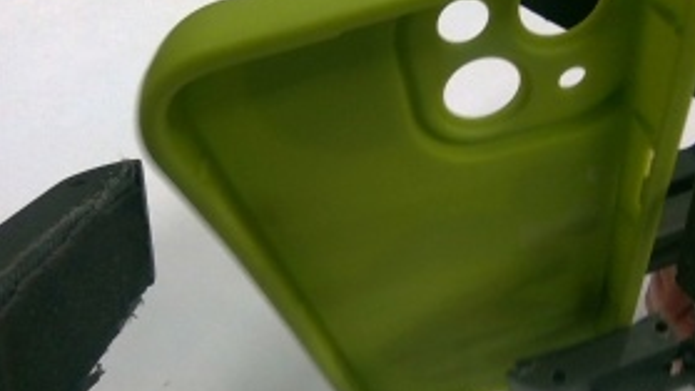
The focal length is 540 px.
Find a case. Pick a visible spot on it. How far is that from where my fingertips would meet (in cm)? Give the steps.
Where the fingertips would meet: pixel (412, 180), depth: about 11.4 cm
Case: pixel (362, 257), depth: about 11.7 cm
Forward = object depth - fingertip depth = 11.7 - 11.4 = 0.3 cm
Right of the fingertips: about -1.0 cm
Down from the fingertips: about 1.7 cm
Distance = sqrt(forward^2 + right^2 + down^2) = sqrt(0.3^2 + (-1.0)^2 + 1.7^2) = 2.0 cm
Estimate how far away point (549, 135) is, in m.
0.104
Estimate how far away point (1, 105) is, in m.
0.260
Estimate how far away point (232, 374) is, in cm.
20.1
